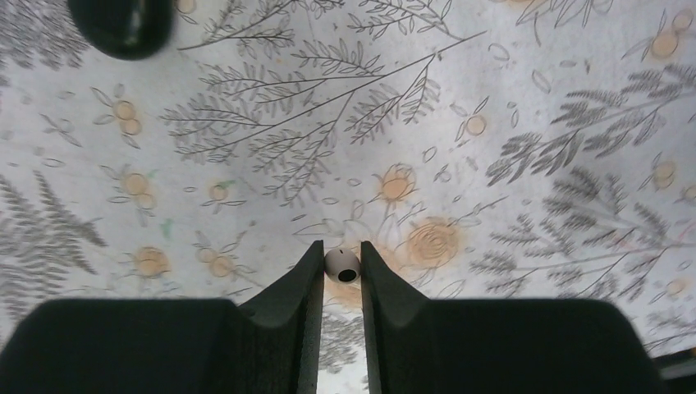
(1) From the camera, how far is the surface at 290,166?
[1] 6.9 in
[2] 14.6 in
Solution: [1] 6.9 in
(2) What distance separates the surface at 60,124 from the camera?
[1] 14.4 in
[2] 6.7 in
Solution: [2] 6.7 in
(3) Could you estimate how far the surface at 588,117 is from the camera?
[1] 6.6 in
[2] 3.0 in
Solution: [1] 6.6 in
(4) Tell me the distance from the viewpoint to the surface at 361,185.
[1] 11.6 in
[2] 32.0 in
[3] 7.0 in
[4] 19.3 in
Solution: [3] 7.0 in
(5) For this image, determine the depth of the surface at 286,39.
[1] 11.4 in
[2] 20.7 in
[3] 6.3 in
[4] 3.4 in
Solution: [3] 6.3 in
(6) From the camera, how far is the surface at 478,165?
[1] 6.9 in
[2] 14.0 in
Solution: [1] 6.9 in
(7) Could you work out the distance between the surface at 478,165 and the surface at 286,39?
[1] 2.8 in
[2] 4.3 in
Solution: [2] 4.3 in
